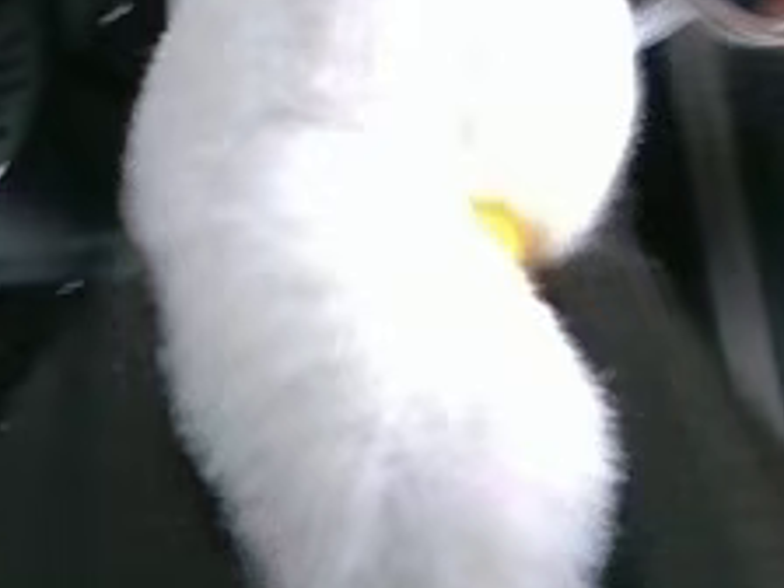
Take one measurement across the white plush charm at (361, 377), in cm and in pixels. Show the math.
Actual size ≈ 2.0 cm
Edge pixels: (166, 367), (599, 391)
Size in the image = sqrt((599 - 166)^2 + (391 - 367)^2) = 434 px
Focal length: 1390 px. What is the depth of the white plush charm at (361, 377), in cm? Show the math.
Distance = focal length * actual size / size in the image = 1390 * 2.0 / 434 = 6.4 cm
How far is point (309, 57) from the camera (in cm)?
7.1
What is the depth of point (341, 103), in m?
0.069
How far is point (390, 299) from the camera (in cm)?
6.3
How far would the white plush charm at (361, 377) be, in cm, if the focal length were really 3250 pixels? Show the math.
Distance = focal length * actual size / size in the image = 3250 * 2.0 / 434 = 15.0 cm
